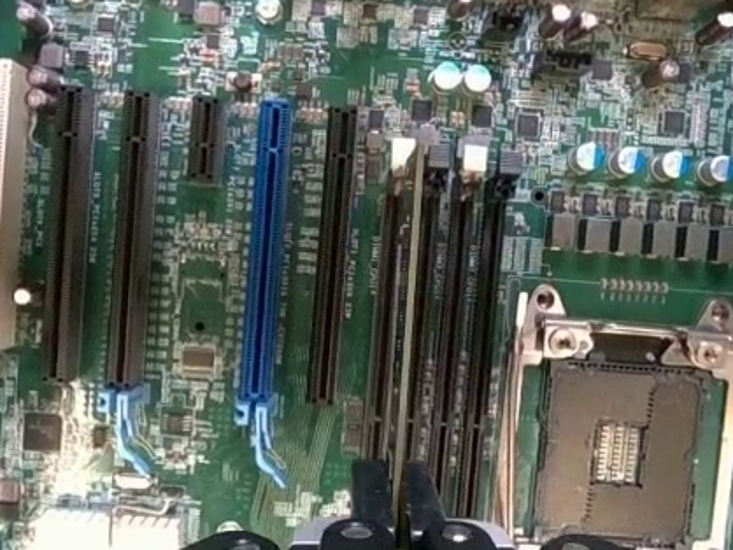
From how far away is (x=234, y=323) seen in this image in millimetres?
213

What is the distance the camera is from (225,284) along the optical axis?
0.21m

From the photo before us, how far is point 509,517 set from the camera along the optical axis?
21.2 cm

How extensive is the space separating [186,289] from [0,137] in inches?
2.69

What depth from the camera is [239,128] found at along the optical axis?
211 mm

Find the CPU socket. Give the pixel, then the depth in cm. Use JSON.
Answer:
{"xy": [626, 426], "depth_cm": 22.0}

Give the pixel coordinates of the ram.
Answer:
(411,295)

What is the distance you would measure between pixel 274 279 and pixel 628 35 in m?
0.13

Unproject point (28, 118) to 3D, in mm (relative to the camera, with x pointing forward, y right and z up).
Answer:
(204, -102, 47)

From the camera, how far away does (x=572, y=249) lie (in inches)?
8.50

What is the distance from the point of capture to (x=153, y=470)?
0.21 metres

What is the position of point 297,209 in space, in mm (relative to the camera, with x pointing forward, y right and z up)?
(213, -21, 20)

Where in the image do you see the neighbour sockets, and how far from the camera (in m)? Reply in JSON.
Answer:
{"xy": [481, 316], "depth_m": 0.214}

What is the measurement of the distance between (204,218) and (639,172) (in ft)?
0.45

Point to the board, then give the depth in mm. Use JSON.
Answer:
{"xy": [188, 279], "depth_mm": 211}

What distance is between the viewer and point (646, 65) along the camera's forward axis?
21.8 cm

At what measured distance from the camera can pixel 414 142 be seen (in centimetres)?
19.9

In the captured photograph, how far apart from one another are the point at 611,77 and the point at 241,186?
119 millimetres
